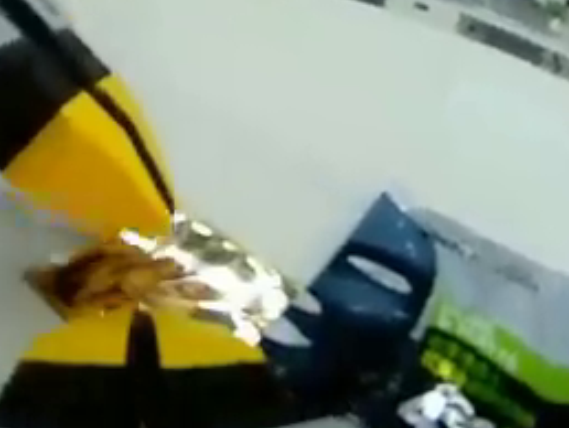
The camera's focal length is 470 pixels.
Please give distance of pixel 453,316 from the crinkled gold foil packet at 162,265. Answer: Straight line: 0.106 meters.
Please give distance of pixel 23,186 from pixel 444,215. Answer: Straight line: 0.204 meters.
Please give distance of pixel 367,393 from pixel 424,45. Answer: Straight line: 0.669 meters.
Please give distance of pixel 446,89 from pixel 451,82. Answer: Straight line: 0.041 meters.
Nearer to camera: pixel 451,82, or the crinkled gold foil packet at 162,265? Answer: Looks like the crinkled gold foil packet at 162,265.
